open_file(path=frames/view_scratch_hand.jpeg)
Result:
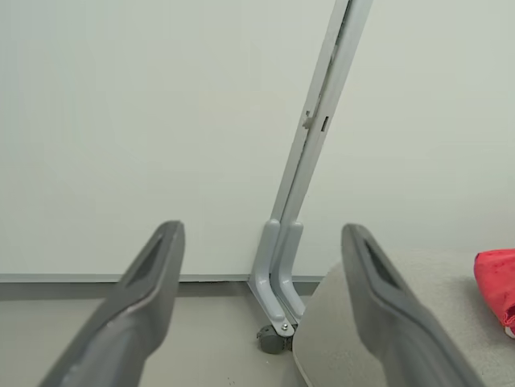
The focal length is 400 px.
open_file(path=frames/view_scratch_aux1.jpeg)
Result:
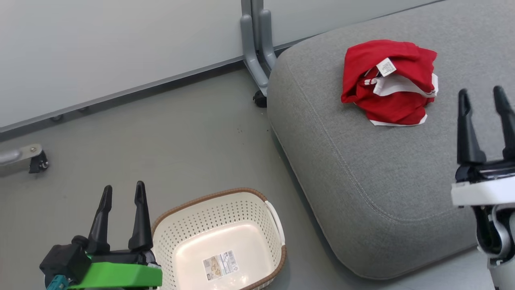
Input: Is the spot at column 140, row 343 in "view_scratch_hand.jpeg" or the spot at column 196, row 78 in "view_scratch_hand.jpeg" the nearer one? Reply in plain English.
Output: Looking at the spot at column 140, row 343 in "view_scratch_hand.jpeg" and the spot at column 196, row 78 in "view_scratch_hand.jpeg", what sits nearer the lens is the spot at column 140, row 343 in "view_scratch_hand.jpeg".
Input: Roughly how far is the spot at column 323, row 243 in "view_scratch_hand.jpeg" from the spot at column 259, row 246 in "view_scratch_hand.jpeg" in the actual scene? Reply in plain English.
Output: From the spot at column 323, row 243 in "view_scratch_hand.jpeg" to the spot at column 259, row 246 in "view_scratch_hand.jpeg" it is 18.8 cm.
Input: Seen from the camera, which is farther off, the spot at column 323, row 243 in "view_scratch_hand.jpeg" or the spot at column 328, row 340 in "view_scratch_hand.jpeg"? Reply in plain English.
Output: Seen from the camera, of the spot at column 323, row 243 in "view_scratch_hand.jpeg" and the spot at column 328, row 340 in "view_scratch_hand.jpeg" the further one is the spot at column 323, row 243 in "view_scratch_hand.jpeg".
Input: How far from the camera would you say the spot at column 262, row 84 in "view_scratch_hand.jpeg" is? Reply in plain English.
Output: The camera sees the spot at column 262, row 84 in "view_scratch_hand.jpeg" at a depth of 79.5 cm.
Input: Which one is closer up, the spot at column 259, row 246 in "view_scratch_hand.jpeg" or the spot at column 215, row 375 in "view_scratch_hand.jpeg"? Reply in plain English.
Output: Measured from the camera, the closer of the spot at column 259, row 246 in "view_scratch_hand.jpeg" and the spot at column 215, row 375 in "view_scratch_hand.jpeg" is the spot at column 215, row 375 in "view_scratch_hand.jpeg".
